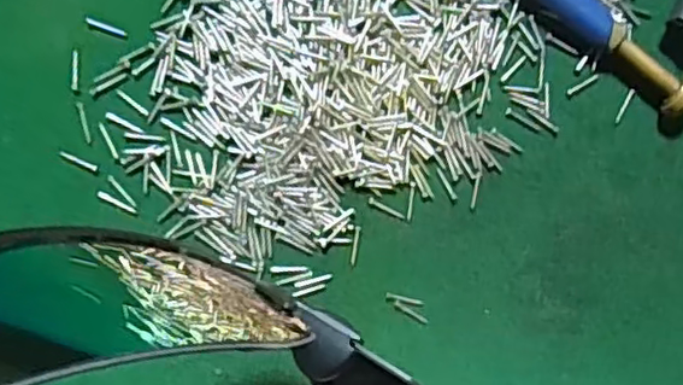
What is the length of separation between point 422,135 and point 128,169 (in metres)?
0.091

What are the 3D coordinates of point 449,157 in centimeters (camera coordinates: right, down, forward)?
(3.5, -1.1, 24.2)

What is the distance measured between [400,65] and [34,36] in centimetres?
11.1

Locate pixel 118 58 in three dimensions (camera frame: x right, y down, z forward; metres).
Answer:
(-0.066, -0.040, 0.247)

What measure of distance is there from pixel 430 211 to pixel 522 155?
35 mm

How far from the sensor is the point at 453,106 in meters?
0.242

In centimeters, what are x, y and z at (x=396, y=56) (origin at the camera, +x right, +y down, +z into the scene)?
(1.8, -4.3, 24.3)

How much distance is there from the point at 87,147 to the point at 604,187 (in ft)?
0.534

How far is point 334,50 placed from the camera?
0.244 m

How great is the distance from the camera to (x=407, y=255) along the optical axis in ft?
0.790

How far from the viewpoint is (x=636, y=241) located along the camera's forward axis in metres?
0.240

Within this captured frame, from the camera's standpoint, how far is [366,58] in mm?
243

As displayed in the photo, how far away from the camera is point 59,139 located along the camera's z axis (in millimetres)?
245

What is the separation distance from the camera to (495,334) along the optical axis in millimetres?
239

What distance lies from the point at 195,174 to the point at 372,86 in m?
0.061

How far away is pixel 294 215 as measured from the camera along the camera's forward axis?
240mm

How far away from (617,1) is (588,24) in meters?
0.017

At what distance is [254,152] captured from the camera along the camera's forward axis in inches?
9.50
